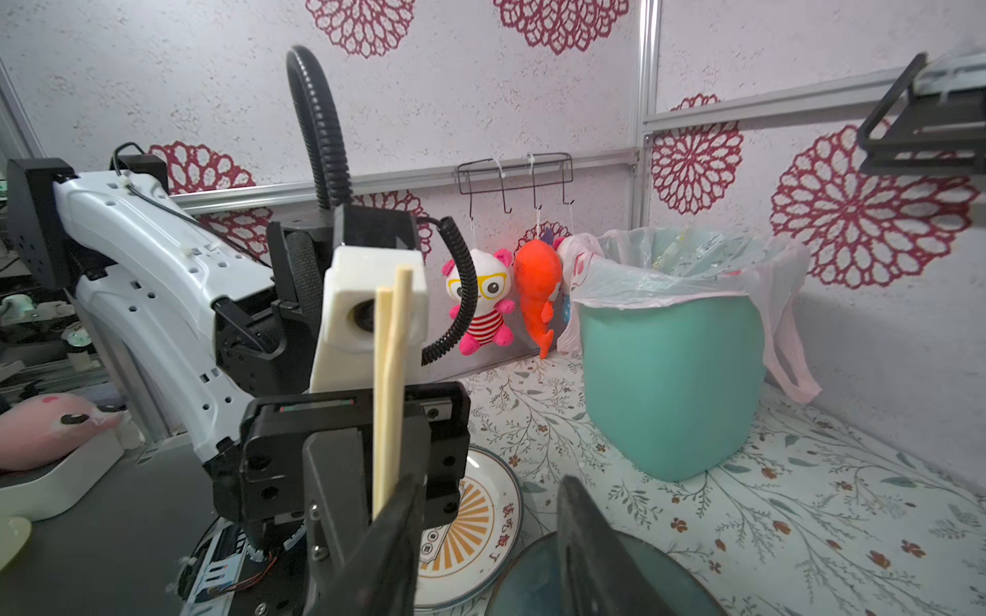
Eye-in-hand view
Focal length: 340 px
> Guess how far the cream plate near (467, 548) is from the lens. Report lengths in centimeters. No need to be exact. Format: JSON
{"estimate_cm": 38}
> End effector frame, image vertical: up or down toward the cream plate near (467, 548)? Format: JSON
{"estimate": "down"}
